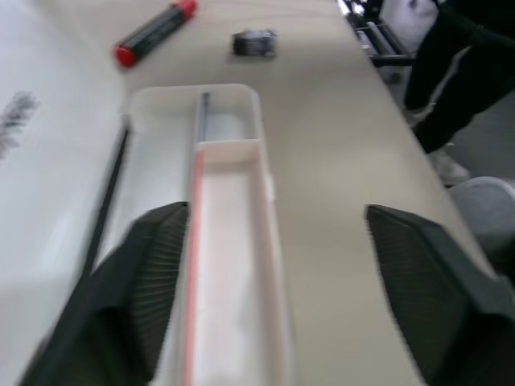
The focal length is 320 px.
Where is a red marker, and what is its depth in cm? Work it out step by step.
Pixel: (154, 33)
Opposite edges: (149, 21), (163, 40)
Span in pixels = √((163 - 149)² + (40 - 21)²) = 24 px
True span ≈ 2.0 cm
Distance from the camera = focal length · true span / span in pixels = 320 · 2.0 / 24 = 26.7 cm
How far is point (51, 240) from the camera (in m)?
0.117
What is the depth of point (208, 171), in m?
0.187
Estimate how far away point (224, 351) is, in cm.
12.2
